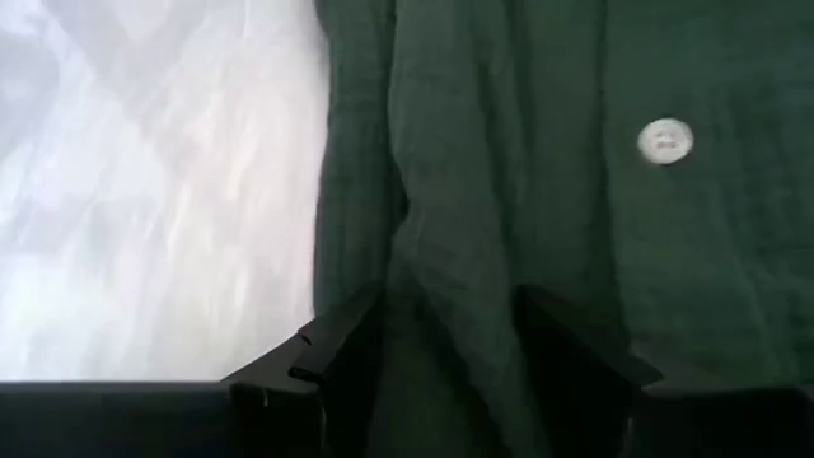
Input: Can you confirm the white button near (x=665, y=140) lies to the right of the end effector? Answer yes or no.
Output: Yes.
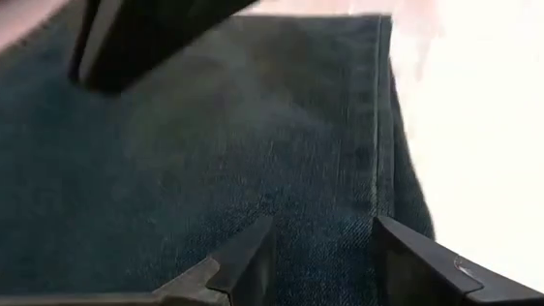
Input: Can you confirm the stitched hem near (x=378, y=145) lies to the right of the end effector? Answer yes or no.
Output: Yes.
